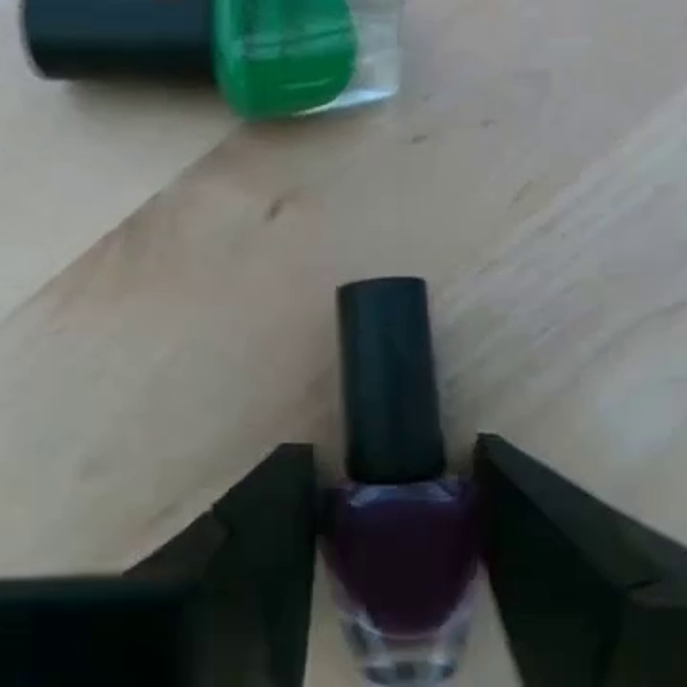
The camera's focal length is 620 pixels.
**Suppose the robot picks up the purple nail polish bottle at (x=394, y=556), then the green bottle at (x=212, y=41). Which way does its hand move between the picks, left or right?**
left

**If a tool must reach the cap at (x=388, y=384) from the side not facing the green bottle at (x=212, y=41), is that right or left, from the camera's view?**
right

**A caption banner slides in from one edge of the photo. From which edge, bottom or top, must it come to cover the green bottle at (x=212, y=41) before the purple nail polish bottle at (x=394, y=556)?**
top

